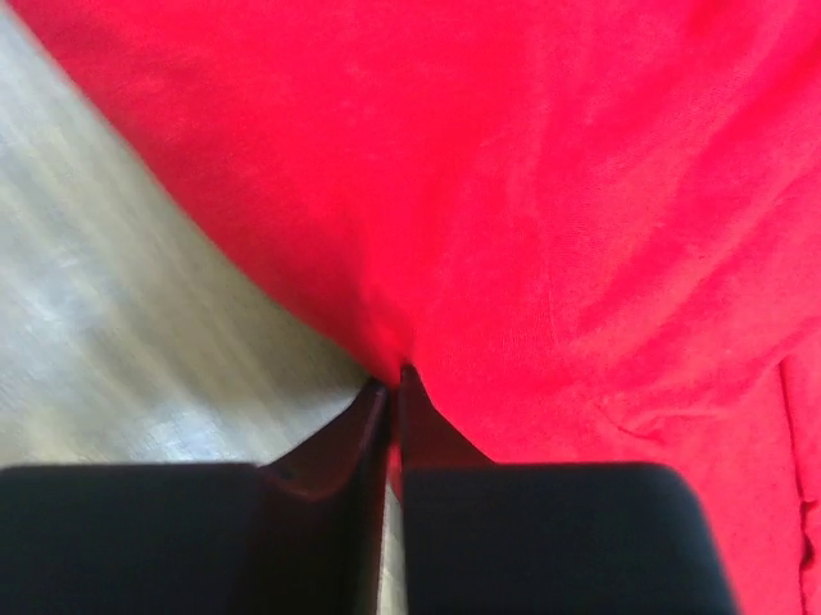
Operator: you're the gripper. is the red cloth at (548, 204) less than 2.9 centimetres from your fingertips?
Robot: Nope.
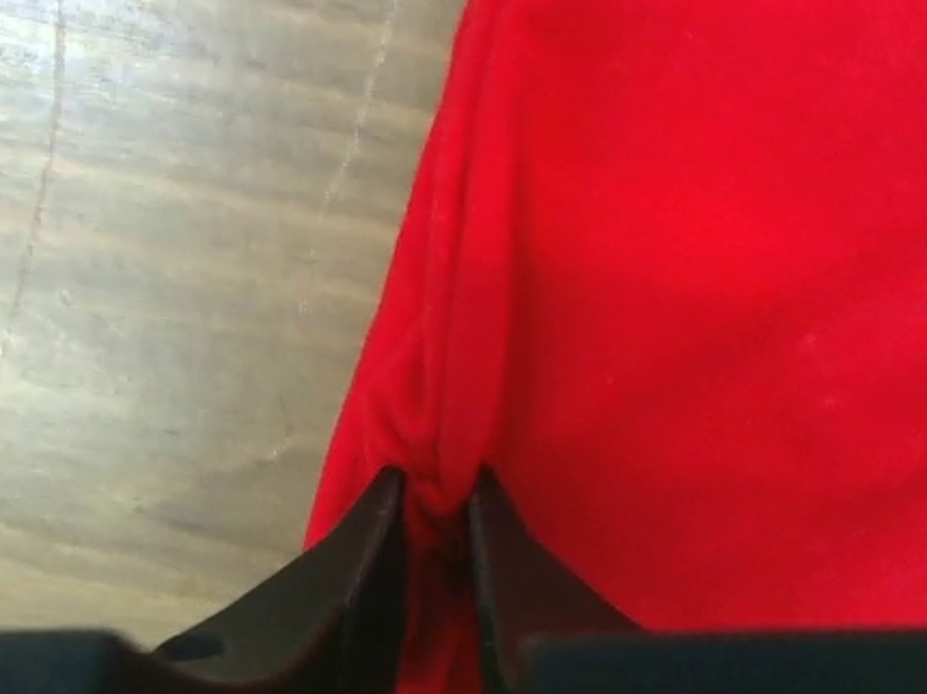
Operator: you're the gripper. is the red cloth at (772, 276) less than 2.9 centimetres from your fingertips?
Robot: Nope.
